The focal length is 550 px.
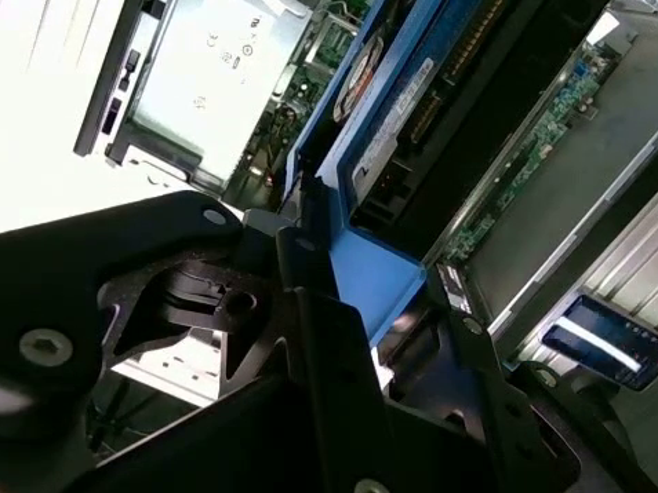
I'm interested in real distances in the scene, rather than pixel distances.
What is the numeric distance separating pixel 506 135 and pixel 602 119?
40.0 centimetres

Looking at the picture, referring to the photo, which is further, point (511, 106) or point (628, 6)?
point (628, 6)

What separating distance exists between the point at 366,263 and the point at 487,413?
0.163 feet

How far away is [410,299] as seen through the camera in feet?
0.437

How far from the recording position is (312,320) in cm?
9.0

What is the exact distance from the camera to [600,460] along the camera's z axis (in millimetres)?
101

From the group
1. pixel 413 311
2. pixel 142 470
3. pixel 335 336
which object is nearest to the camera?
pixel 142 470

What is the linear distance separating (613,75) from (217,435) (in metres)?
0.521

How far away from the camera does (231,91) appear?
361 mm

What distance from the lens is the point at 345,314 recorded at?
0.312 ft

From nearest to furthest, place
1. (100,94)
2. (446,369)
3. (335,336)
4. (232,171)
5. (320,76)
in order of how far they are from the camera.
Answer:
1. (335,336)
2. (446,369)
3. (100,94)
4. (232,171)
5. (320,76)

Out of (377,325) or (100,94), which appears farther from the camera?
(100,94)

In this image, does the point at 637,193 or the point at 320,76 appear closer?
the point at 637,193

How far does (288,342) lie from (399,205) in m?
0.058

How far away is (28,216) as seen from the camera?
1.905 ft

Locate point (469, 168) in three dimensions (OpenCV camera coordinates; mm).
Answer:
(34, -18, 131)

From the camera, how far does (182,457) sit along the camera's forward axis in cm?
6.6

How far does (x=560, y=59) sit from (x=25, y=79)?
20.97 inches

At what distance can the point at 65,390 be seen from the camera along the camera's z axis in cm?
6.3

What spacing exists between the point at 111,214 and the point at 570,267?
1.224 feet

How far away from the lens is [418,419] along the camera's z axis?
3.49 inches

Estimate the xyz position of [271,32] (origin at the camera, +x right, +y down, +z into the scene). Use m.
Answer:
(-0.036, -0.133, 0.344)

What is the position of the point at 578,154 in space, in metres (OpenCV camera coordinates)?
(0.214, -0.078, 0.470)
